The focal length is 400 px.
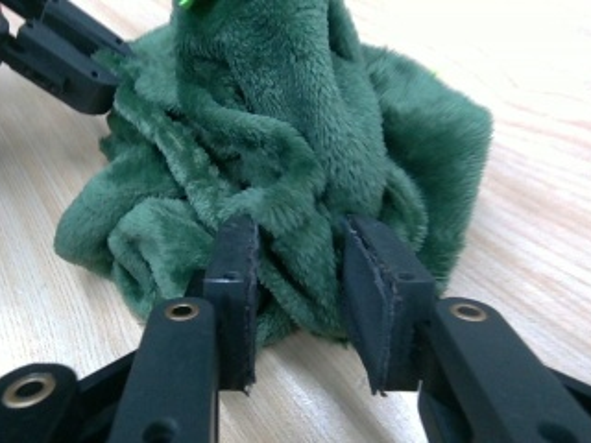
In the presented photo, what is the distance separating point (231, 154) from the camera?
124mm

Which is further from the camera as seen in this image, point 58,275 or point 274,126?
point 58,275

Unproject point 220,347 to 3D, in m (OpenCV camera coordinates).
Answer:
(-0.014, 0.023, 0.074)

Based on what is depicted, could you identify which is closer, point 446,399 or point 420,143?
point 446,399

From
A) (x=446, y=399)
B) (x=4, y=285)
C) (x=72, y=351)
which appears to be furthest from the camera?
(x=4, y=285)

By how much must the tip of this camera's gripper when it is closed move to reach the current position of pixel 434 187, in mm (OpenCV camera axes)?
(40, -16, 6)

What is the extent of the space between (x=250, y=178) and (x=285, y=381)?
0.218 feet

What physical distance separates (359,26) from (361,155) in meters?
0.154

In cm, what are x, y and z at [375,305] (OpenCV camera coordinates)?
(1.5, 1.6, 8.0)

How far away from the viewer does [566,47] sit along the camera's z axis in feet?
0.636

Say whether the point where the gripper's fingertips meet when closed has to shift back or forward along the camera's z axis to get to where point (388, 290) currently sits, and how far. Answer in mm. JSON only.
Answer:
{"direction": "back", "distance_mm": 38}

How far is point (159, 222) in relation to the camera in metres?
0.107

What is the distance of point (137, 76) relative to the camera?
0.155m

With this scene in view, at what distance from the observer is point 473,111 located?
12.6 centimetres

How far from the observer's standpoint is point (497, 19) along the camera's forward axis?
0.211 metres

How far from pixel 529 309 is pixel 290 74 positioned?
106 millimetres

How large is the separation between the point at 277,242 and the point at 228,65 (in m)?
0.070

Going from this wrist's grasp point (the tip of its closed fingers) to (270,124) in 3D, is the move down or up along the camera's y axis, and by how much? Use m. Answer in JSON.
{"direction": "up", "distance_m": 0.036}

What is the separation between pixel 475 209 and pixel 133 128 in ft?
0.432

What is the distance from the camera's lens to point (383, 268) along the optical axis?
0.258ft

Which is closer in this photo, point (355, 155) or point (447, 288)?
point (355, 155)

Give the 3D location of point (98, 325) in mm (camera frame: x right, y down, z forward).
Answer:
(-76, 40, 150)

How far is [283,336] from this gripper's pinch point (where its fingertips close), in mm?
40

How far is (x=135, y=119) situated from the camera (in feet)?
0.461

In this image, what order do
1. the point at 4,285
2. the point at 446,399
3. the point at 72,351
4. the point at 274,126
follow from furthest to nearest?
the point at 4,285 > the point at 72,351 > the point at 274,126 > the point at 446,399

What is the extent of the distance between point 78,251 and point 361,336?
0.335ft

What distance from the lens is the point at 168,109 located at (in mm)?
140
